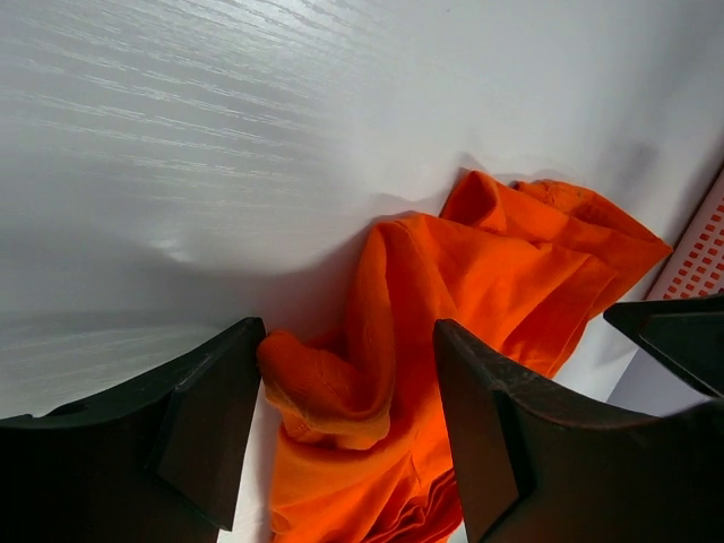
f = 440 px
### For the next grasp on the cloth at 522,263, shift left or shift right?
Right

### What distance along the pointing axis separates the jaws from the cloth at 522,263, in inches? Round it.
2 in

